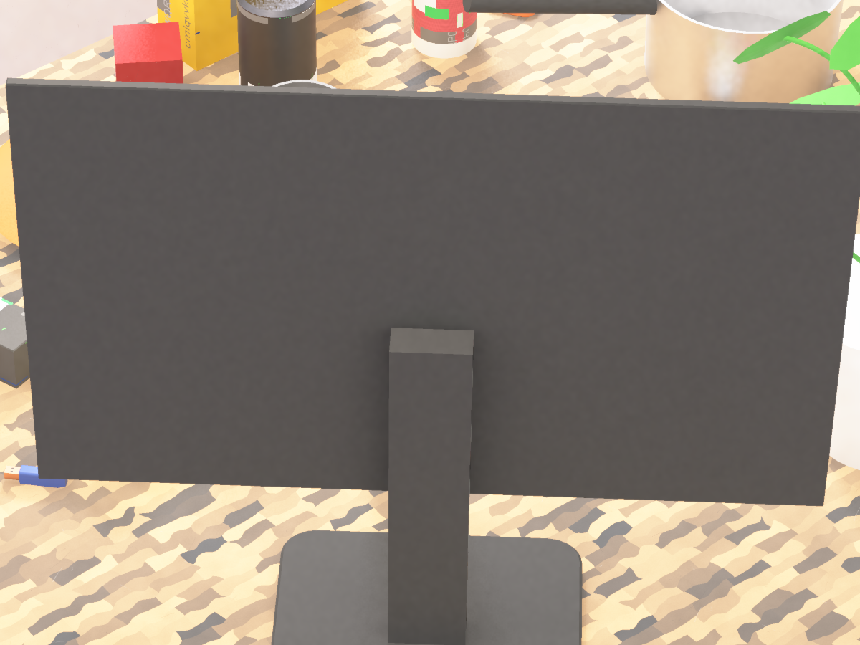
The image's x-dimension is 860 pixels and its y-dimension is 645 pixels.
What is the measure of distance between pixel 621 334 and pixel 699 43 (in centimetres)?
66.9

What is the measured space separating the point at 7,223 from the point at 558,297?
687 mm

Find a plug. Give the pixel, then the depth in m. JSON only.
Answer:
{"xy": [31, 476], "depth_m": 2.520}

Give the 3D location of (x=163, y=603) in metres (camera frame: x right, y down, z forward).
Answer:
(-0.192, 0.202, 2.432)

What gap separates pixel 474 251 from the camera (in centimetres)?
219.5

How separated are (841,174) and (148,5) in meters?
1.385

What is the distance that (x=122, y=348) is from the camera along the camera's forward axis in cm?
225.9

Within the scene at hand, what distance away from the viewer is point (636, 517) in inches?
98.71

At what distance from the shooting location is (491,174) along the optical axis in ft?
7.066

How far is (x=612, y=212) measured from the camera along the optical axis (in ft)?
7.118

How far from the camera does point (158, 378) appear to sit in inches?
89.56

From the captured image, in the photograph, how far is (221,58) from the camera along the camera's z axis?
2950 millimetres

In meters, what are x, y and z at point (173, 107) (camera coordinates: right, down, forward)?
(-0.162, -0.136, 2.130)

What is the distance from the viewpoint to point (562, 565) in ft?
8.046

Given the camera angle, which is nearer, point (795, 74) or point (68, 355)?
point (68, 355)

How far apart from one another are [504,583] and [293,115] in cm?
46.5

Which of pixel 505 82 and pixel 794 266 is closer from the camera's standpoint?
pixel 794 266

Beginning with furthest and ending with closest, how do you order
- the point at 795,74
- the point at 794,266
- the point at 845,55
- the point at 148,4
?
the point at 148,4 > the point at 795,74 > the point at 845,55 > the point at 794,266
